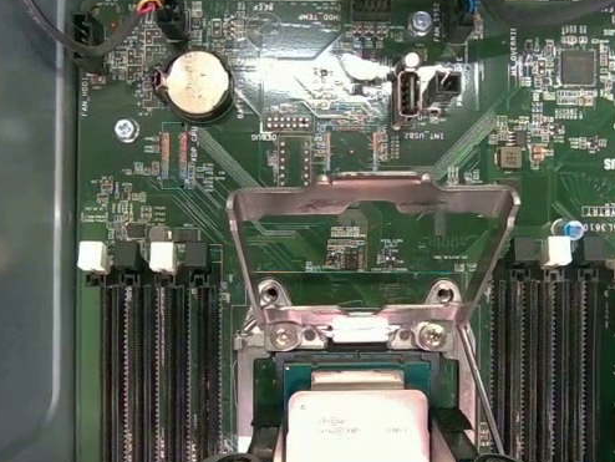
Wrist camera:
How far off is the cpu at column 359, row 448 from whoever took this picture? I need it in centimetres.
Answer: 14.0 centimetres
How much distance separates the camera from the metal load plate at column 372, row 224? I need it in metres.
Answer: 0.160 metres
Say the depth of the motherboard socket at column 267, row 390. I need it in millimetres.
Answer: 158 millimetres
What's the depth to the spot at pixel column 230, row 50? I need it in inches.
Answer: 6.4 inches
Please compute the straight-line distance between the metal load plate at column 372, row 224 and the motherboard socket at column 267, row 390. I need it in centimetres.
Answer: 6.3 centimetres
